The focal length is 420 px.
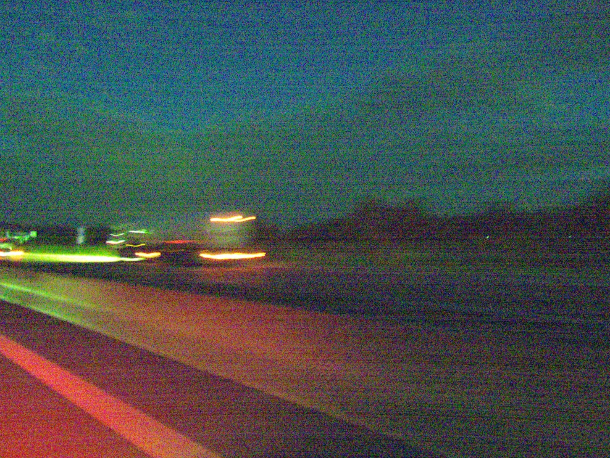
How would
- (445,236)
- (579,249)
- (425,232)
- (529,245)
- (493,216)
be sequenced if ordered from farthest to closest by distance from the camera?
(425,232) > (445,236) > (493,216) > (529,245) > (579,249)

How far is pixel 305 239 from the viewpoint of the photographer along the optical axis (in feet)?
137

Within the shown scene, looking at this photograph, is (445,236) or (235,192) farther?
(445,236)

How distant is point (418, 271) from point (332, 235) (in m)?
20.8

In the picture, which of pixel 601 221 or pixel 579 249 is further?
pixel 601 221

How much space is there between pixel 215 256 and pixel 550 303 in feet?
58.8

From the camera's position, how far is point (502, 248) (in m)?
24.4

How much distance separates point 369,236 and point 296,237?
38.6 ft

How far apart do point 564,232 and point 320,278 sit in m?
17.4

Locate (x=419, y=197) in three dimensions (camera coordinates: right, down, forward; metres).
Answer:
(9.99, -2.70, 36.73)

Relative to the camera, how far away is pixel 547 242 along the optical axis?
79.1 ft

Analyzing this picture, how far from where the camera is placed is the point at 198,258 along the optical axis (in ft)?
84.0

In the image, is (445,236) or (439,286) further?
(445,236)

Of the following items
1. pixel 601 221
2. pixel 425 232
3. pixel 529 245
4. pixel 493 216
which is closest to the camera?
pixel 529 245

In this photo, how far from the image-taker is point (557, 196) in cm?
2776

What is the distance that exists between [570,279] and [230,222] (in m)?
16.5

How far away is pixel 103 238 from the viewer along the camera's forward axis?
74.5 meters

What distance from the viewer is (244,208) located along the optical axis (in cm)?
2374

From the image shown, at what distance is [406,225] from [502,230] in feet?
29.6

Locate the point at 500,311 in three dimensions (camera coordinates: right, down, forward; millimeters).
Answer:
(4273, 1760, 9104)

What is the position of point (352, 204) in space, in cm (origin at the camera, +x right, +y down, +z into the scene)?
(440, -224, 3891)

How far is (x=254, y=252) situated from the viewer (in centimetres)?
2386

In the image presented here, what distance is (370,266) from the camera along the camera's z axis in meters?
25.3
